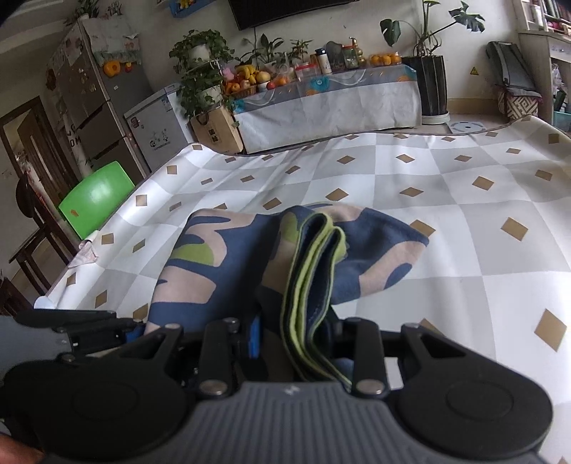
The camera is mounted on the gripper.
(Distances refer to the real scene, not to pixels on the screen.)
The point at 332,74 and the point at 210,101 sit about eighty-four centimetres from each other.
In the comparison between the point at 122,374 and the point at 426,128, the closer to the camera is the point at 122,374.
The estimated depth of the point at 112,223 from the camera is seventy-three centimetres.
